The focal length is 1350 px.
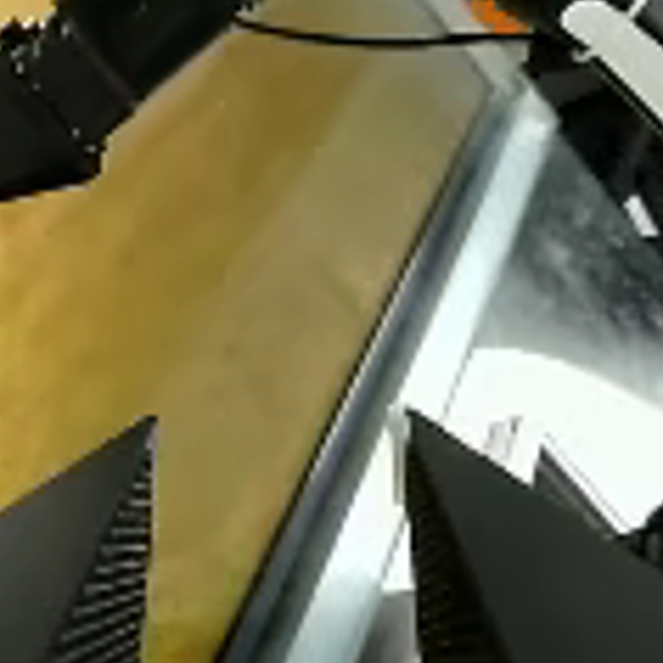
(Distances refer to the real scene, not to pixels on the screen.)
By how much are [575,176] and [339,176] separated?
0.33m

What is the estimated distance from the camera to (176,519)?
733 mm

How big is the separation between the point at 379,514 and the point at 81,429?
216mm

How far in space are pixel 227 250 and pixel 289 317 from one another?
6.0 centimetres

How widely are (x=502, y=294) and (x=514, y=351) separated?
0.156 feet

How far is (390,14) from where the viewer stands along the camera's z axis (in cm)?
110.8

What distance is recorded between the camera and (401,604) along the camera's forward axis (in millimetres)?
821

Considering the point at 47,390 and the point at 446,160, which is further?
the point at 446,160

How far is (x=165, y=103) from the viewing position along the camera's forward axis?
2.801 ft

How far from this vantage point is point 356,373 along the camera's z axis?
0.90 metres

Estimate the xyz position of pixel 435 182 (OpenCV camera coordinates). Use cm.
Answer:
(8.2, -11.7, 106.1)

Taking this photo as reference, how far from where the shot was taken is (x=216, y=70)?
0.91m

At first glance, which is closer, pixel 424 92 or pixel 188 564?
pixel 188 564

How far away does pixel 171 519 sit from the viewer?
2.392 feet

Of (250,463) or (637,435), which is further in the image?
(637,435)

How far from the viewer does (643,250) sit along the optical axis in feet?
4.14

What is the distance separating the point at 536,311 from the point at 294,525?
0.35 meters

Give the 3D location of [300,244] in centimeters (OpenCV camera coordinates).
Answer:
(-2.1, -5.8, 90.3)

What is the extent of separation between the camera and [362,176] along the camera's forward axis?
98.7 centimetres

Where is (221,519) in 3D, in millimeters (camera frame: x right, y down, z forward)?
(-61, 105, 758)

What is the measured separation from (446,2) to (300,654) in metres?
0.65
